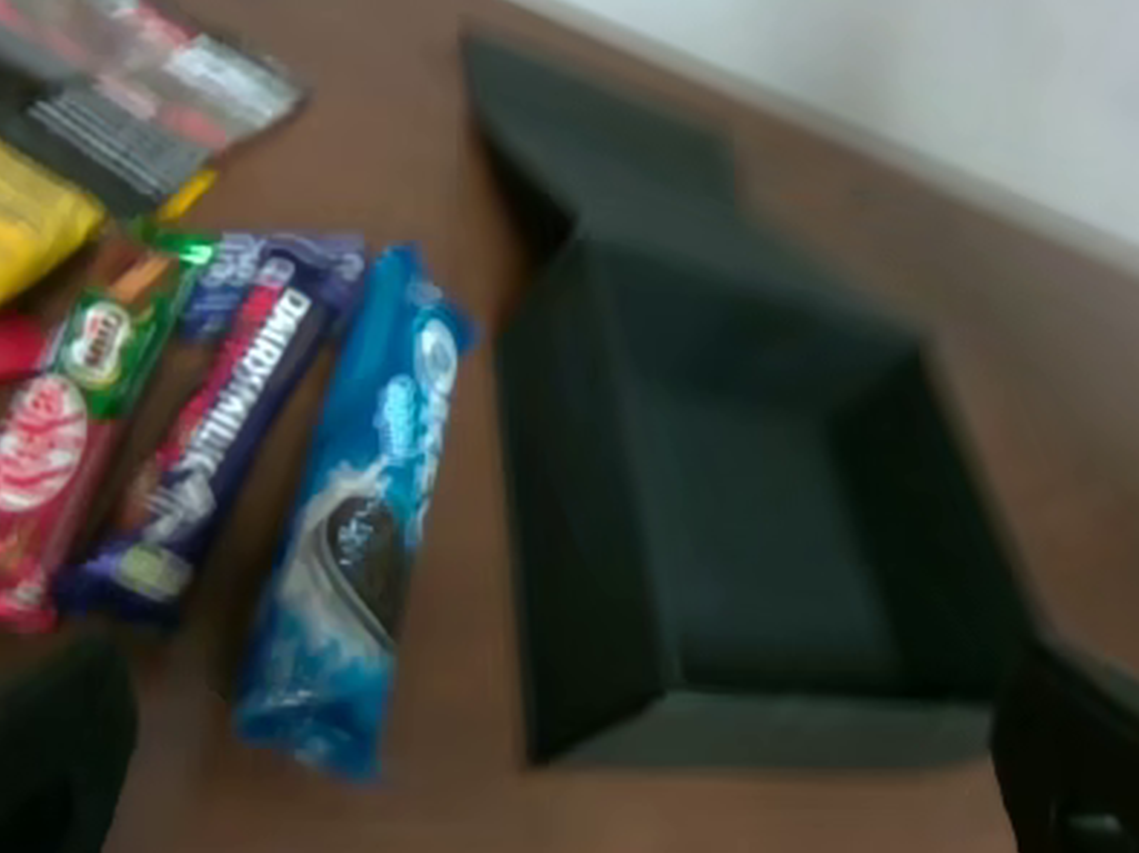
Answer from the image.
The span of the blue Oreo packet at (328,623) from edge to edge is 4 centimetres.
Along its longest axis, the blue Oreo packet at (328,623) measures 18 centimetres.
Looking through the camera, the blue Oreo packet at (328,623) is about 26 centimetres away.
